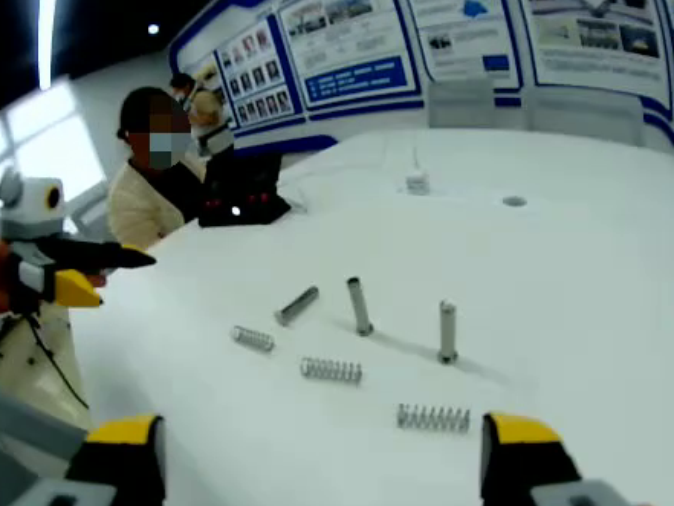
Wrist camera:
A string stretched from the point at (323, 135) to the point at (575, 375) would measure 2930 millimeters.
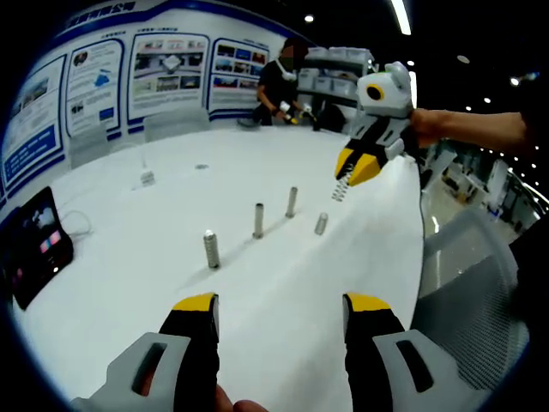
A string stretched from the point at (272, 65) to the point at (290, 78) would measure 191 millimeters.
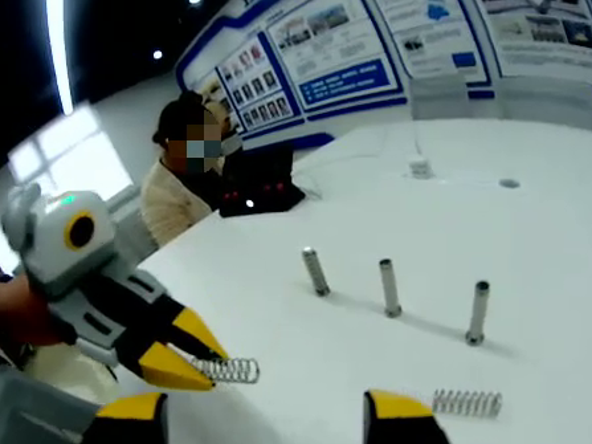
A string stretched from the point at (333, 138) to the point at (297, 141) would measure 526 millimeters.
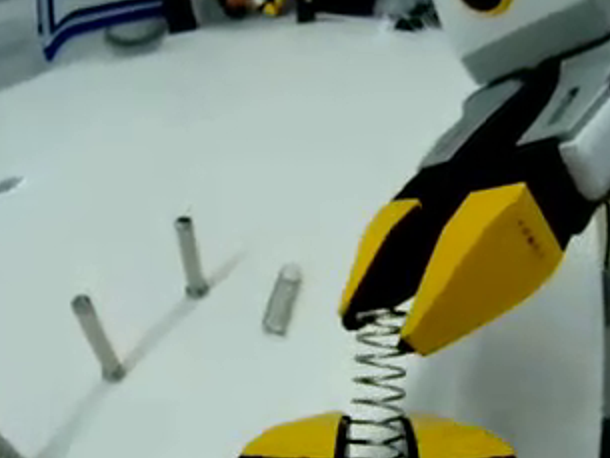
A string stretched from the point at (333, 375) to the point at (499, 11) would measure 200 millimeters.
